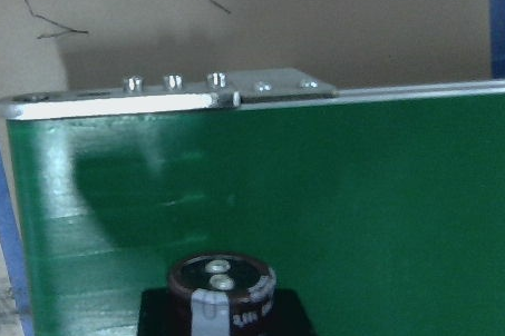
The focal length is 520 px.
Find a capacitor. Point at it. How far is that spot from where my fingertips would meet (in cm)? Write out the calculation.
Where the fingertips would meet: at (217, 321), depth ~ 16.0 cm
Capacitor: at (221, 302), depth ~ 13.1 cm
Ahead = object depth - fingertip depth = 13.1 - 16.0 = -2.9 cm
Right of the fingertips ~ -0.1 cm
Down from the fingertips ~ -1.6 cm
Total distance = sqrt(ahead**2 + right**2 + down**2) = sqrt((-2.9)**2 + (-0.1)**2 + (-1.6)**2) = 3.3 cm
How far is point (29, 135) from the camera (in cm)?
17.2
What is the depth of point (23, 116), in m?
0.169
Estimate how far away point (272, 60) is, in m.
0.238
